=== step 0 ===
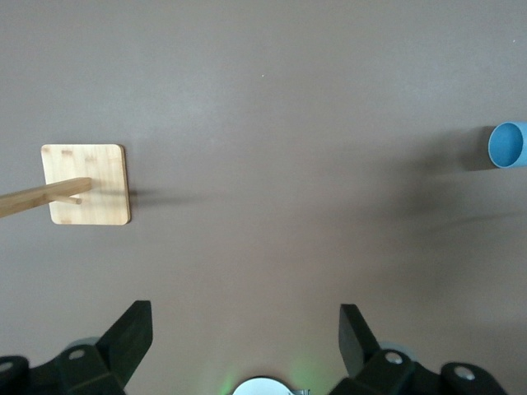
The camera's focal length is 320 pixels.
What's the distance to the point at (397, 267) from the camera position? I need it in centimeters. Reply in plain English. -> Along the camera's viewing axis, the point at (397, 267) is 63.9 cm out.
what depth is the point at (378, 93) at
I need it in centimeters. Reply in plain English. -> The camera sees the point at (378, 93) at a depth of 56.9 cm.
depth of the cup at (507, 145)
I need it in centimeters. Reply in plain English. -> The z-distance from the camera to the cup at (507, 145) is 54.6 cm.
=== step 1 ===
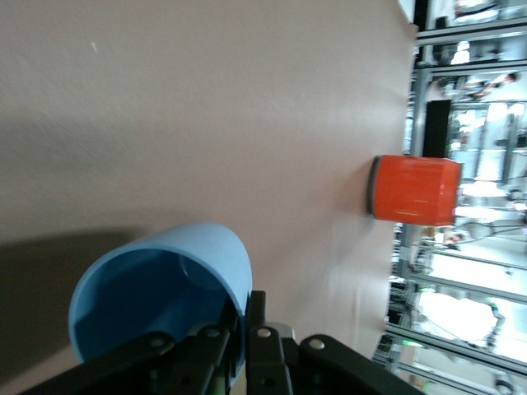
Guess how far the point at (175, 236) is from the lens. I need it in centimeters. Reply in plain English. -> The distance between the lens and the point at (175, 236) is 14.3 cm.
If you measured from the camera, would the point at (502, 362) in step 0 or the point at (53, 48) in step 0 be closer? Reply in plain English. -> When the point at (502, 362) in step 0 and the point at (53, 48) in step 0 are compared by distance to the camera, the closer is the point at (53, 48) in step 0.
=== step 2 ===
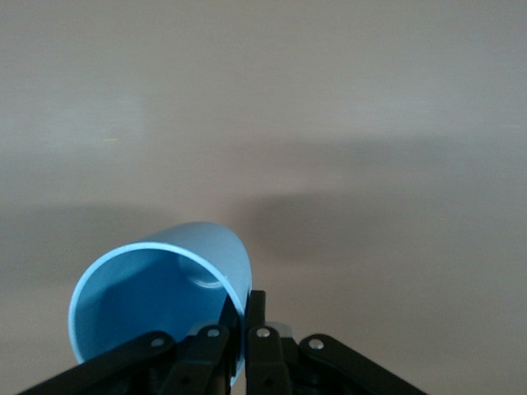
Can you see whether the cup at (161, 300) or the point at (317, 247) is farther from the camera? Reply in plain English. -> Seen from the camera, of the cup at (161, 300) and the point at (317, 247) the further one is the point at (317, 247).
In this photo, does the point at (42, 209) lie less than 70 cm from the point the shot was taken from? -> Yes.
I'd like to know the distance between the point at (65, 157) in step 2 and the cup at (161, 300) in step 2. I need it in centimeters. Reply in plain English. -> A string stretched from the point at (65, 157) in step 2 to the cup at (161, 300) in step 2 would measure 19.2 cm.
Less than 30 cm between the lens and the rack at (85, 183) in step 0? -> No.
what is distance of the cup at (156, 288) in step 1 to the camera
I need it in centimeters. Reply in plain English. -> Looking through the camera, the cup at (156, 288) in step 1 is about 19.9 cm away.
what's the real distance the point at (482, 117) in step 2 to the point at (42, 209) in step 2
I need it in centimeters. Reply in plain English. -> Straight-line distance, the point at (482, 117) in step 2 to the point at (42, 209) in step 2: 46.9 cm.
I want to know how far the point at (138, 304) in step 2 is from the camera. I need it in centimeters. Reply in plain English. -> The point at (138, 304) in step 2 sits 18.3 cm from the camera.
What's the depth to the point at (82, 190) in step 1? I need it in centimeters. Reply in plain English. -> From the lens, the point at (82, 190) in step 1 is about 19.8 cm away.
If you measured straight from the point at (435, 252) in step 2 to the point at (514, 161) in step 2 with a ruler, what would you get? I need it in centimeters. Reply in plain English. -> The vector from the point at (435, 252) in step 2 to the point at (514, 161) in step 2 has a length of 13.7 cm.
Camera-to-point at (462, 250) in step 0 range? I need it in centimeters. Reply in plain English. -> The distance from the camera to the point at (462, 250) in step 0 comes out to 62.5 cm.
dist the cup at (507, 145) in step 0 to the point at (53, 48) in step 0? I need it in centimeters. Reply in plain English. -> Measured in 3D, the distance from the cup at (507, 145) in step 0 to the point at (53, 48) in step 0 is 82.7 cm.
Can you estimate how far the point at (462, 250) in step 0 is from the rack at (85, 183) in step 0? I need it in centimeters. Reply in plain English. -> Taking depth into account, the rack at (85, 183) in step 0 and the point at (462, 250) in step 0 are 74.1 cm apart.
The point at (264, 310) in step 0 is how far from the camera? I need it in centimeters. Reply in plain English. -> The distance from the camera to the point at (264, 310) in step 0 is 67.3 cm.
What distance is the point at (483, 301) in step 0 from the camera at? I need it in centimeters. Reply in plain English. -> From the lens, the point at (483, 301) in step 0 is about 64.6 cm away.
